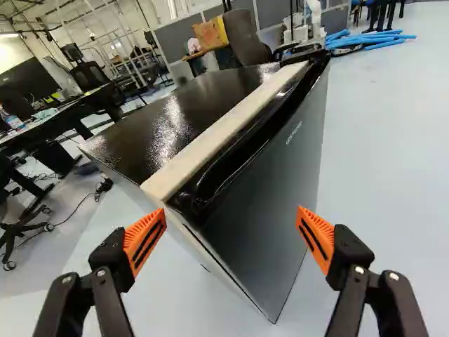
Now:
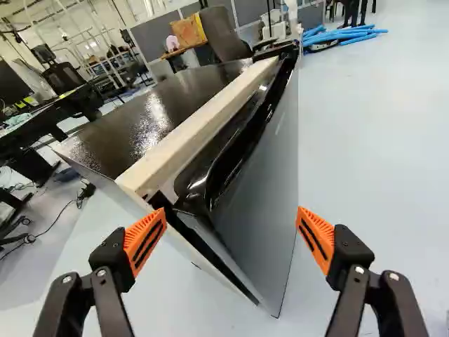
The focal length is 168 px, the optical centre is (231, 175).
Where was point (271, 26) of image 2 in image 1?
[293, 29]
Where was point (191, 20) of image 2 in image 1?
[213, 22]
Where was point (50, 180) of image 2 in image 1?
[72, 172]
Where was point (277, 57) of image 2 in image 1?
[306, 62]
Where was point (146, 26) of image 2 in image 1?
[169, 28]
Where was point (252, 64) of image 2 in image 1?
[279, 69]
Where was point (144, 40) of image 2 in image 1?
[167, 42]
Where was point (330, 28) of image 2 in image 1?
[354, 32]
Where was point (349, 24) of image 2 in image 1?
[375, 28]
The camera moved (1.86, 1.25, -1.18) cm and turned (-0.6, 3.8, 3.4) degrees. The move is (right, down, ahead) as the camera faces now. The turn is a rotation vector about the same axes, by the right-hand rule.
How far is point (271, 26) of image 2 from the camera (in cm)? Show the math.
Match in image 1: (293, 29)
Lens distortion: small
Without the rotation = (293, 29) rotated by (0.6, -3.8, -3.4) degrees = (273, 26)
Parallax in x = 273 - 271 = 2 px, too small to triangulate
Depth ~ 243.6 cm
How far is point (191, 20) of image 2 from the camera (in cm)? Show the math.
Match in image 1: (213, 22)
Lens distortion: small
Without the rotation = (213, 22) rotated by (0.6, -3.8, -3.4) degrees = (192, 19)
Parallax in x = 192 - 191 = 1 px, too small to triangulate
Depth ~ 217.3 cm
